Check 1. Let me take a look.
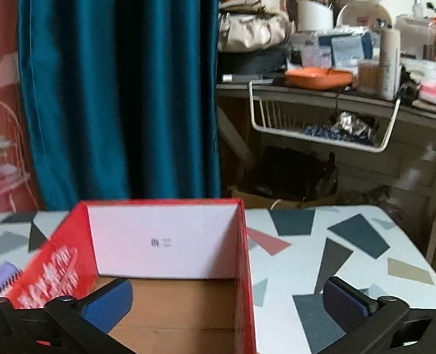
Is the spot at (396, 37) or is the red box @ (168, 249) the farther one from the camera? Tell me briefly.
Farther: the spot at (396, 37)
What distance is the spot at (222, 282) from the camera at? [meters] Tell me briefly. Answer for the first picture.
Maybe 0.429 metres.
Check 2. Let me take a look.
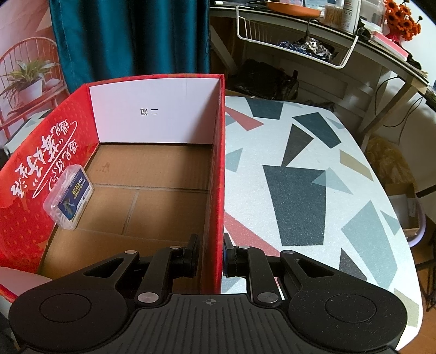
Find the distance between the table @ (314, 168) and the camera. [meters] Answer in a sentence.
The depth is 0.331 metres.
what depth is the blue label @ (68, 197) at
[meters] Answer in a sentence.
The depth is 0.214 metres.
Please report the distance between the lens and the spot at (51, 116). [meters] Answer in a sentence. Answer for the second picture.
I'd say 0.198 metres.
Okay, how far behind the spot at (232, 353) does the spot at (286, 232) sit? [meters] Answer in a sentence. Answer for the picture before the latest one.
That's about 0.267 metres.
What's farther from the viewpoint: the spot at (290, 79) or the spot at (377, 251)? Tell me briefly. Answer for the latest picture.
Probably the spot at (290, 79).
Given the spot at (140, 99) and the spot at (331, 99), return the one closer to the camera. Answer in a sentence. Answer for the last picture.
The spot at (140, 99) is in front.
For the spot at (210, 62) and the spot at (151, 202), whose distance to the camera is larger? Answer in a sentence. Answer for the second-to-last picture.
My answer is the spot at (210, 62).
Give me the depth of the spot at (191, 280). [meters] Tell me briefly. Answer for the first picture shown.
0.437 metres, roughly.
